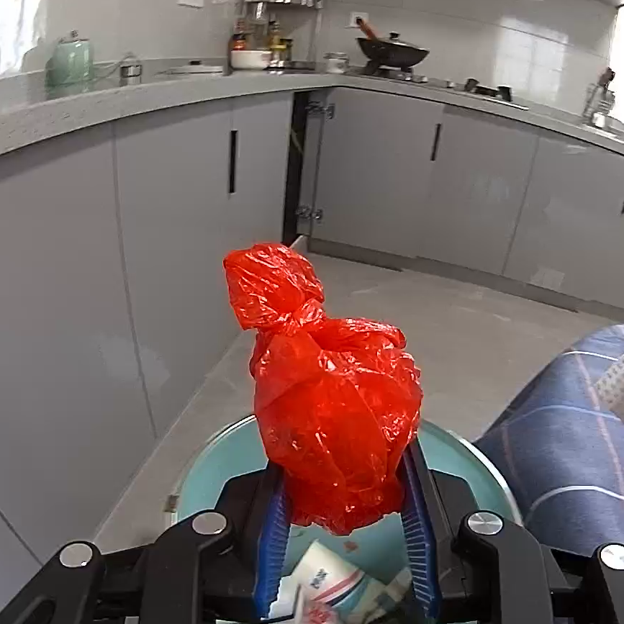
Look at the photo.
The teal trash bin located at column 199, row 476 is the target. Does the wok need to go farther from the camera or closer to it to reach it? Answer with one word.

closer

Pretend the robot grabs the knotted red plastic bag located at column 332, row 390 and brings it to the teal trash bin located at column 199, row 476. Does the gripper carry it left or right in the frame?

left

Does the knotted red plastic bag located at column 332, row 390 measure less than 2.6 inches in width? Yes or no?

yes

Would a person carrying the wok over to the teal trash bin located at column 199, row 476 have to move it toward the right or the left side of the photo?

left

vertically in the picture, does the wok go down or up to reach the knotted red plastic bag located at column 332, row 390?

down

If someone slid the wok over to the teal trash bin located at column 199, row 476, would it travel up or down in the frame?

down

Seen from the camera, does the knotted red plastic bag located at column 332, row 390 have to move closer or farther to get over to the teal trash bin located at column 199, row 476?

farther

